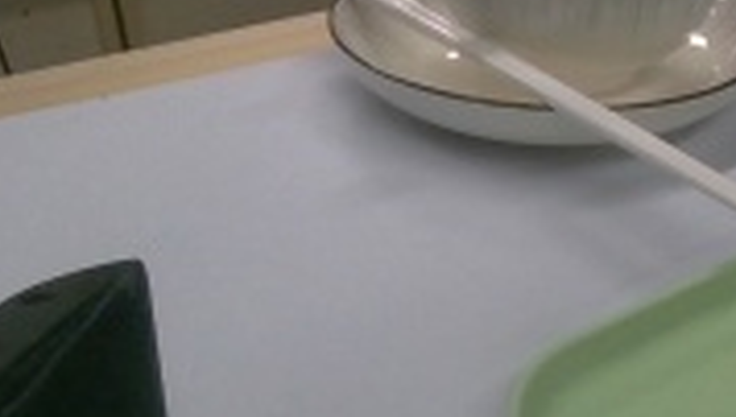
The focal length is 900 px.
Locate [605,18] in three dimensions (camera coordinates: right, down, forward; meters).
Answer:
(0.082, -0.065, 0.301)

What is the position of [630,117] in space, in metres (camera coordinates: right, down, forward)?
(0.089, -0.031, 0.295)

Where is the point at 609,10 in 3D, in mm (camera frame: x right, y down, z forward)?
(83, -68, 299)

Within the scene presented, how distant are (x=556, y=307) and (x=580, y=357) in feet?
0.117

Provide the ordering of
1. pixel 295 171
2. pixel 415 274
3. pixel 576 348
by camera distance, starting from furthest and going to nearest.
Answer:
pixel 295 171, pixel 415 274, pixel 576 348

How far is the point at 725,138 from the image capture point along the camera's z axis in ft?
1.089

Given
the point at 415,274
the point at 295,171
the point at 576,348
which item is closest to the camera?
the point at 576,348

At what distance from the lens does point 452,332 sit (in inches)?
9.70

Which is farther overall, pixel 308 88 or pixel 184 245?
pixel 308 88

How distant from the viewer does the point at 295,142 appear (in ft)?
1.133

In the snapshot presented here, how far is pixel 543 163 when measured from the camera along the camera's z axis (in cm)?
32.2

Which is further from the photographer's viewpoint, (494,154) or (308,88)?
(308,88)

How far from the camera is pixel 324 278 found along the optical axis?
272 mm

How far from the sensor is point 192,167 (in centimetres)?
33.2

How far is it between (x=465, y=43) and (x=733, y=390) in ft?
0.536

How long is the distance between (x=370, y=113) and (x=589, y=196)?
101mm

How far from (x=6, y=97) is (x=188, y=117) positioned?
0.417ft

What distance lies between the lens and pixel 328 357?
241 millimetres

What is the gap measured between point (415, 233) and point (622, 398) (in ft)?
0.321

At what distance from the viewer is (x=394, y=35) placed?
40.0 cm

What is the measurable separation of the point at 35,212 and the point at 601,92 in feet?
0.667

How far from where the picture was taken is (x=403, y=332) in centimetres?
24.7

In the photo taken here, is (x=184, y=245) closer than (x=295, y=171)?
Yes
